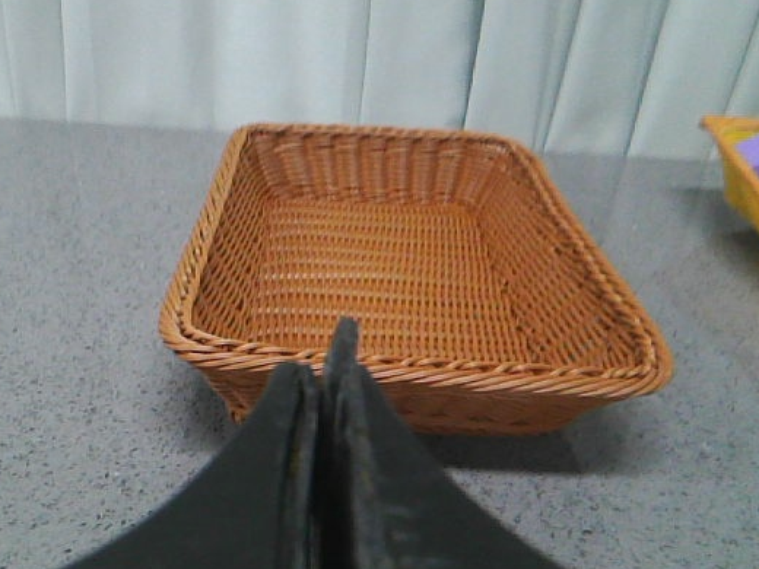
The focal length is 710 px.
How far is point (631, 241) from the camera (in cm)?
60.2
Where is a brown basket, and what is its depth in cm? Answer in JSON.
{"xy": [435, 237], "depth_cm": 56.1}
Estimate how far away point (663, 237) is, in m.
0.615
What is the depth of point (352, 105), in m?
0.778
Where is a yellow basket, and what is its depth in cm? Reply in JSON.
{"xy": [750, 197], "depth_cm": 56.0}
